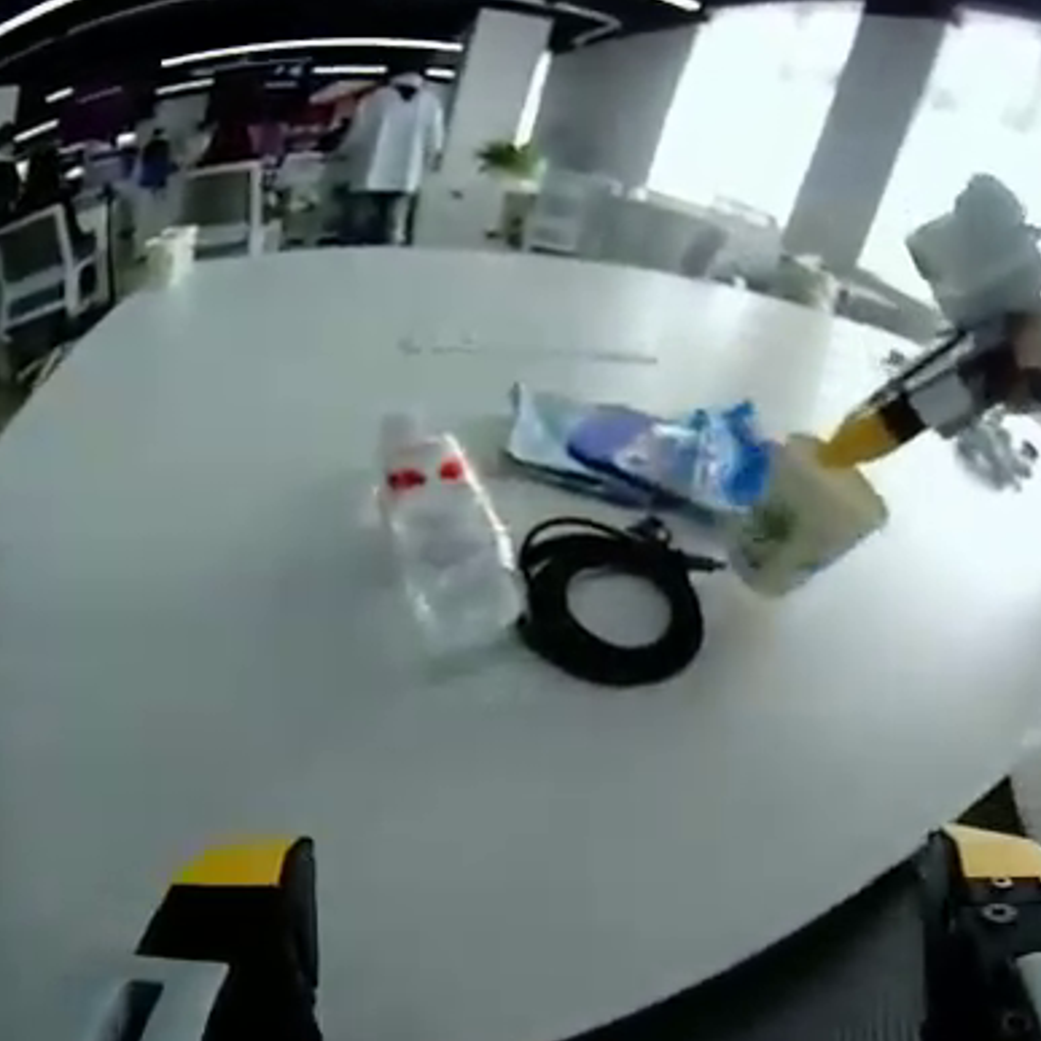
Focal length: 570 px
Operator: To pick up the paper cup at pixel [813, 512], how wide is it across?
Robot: 5.4 cm
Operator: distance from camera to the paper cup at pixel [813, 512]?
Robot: 27.9 cm
